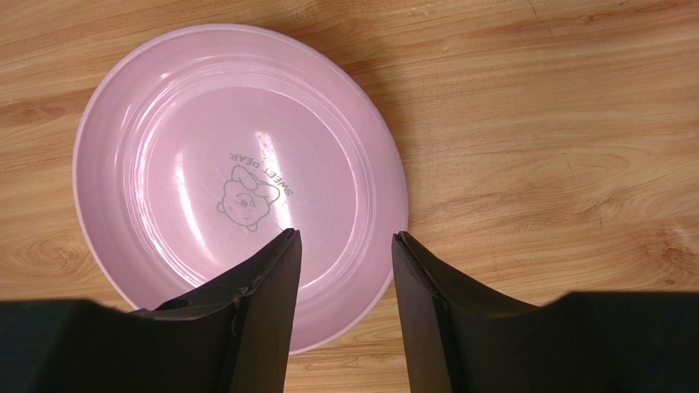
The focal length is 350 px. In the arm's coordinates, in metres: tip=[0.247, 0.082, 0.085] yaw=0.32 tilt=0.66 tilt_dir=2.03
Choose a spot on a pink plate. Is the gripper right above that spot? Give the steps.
Pink plate: pixel (236, 146)
Spot straight below the gripper: (356, 200)
Error right in the image ≈ -0.072 m
Error up in the image ≈ 0.032 m
Image right, in the arm's axes = (cos(yaw), sin(yaw)) = (cos(0.32), sin(0.32)) = (0.949, 0.315)
Image up, in the arm's axes = (-sin(yaw), cos(yaw)) = (-0.315, 0.949)
Move = error right * image right + error up * image up = -0.072 * (0.949, 0.315) + 0.032 * (-0.315, 0.949) = (-0.078, 0.008) m
Goal = tip + move = (0.247, 0.082) + (-0.078, 0.008) = (0.169, 0.090) m
Distance to move = sqrt((-0.078)^2 + 0.008^2) = 0.078 m
Lined up (within 0.02 m)? 0.078 >= 0.02, so no
